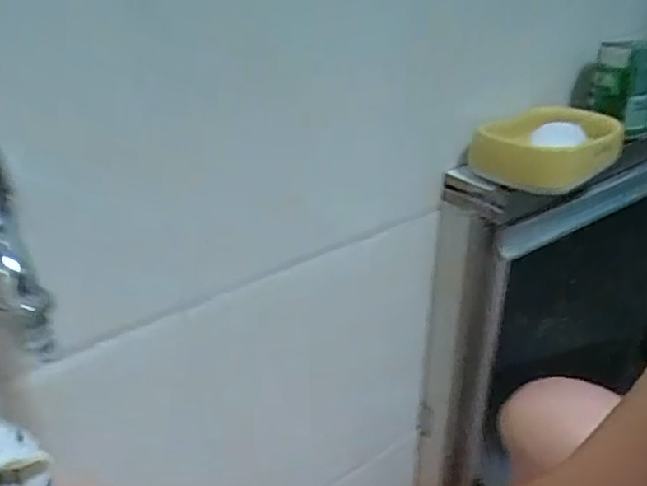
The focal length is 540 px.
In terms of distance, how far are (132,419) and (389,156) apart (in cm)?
28.6

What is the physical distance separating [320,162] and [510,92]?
0.644ft

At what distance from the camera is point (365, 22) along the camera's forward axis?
23.6 centimetres

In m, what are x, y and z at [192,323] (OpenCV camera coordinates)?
(-0.097, 0.059, 0.398)

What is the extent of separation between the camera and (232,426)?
48.3 cm

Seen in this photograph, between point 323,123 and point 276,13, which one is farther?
point 323,123

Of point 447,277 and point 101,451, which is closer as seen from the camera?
point 101,451

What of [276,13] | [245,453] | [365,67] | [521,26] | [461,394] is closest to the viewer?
[276,13]

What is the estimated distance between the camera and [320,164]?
393mm

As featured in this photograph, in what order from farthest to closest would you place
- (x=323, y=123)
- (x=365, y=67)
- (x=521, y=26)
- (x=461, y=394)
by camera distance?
(x=461, y=394) > (x=521, y=26) > (x=323, y=123) > (x=365, y=67)

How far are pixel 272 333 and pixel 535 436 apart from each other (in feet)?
0.884

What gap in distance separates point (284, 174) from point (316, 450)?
306 mm

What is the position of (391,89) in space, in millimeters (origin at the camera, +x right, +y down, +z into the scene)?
(41, -93, 329)

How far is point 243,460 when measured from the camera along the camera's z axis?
504 mm

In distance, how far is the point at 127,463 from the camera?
1.434ft

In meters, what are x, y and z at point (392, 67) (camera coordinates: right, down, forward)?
(0.039, -0.098, 0.304)

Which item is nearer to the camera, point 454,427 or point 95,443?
point 95,443

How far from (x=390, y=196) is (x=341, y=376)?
186 millimetres

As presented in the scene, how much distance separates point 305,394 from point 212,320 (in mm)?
153

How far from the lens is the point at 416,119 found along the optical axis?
0.388 m

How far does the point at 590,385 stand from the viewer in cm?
51.4

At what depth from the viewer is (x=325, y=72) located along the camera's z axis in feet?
0.875

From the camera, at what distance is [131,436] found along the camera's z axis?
1.406 ft
